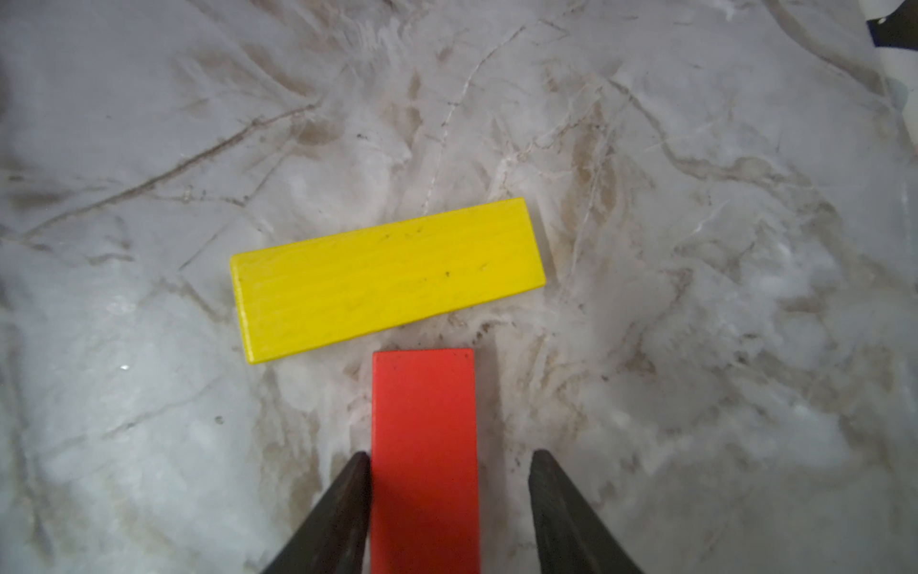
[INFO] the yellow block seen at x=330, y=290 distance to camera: 9.1 centimeters
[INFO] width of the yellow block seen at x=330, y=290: 2.8 centimeters
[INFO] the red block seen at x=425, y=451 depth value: 8.7 centimeters
